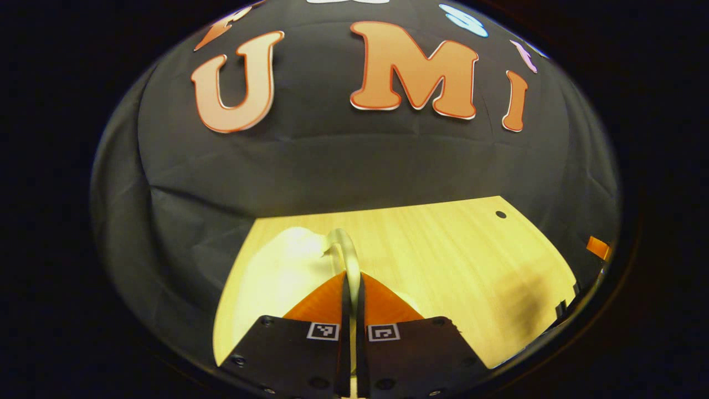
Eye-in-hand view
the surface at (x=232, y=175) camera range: 43.9 cm
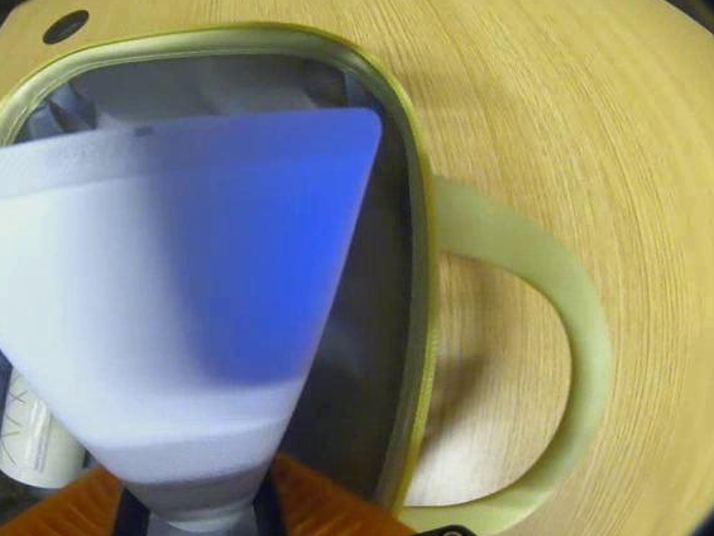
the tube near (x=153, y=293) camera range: 4.7 cm
